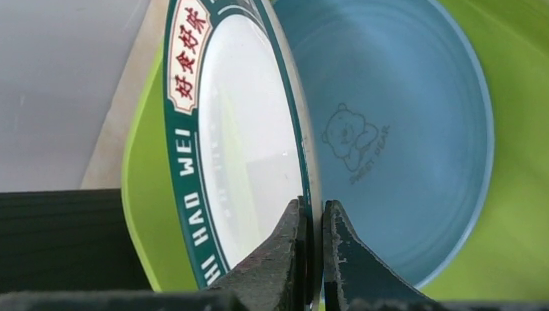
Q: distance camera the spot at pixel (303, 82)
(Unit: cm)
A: 29
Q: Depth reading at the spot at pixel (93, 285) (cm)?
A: 31
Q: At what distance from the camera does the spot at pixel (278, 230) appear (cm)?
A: 11
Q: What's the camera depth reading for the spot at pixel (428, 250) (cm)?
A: 22
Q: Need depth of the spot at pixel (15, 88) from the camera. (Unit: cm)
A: 45
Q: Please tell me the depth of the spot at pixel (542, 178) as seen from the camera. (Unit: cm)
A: 19
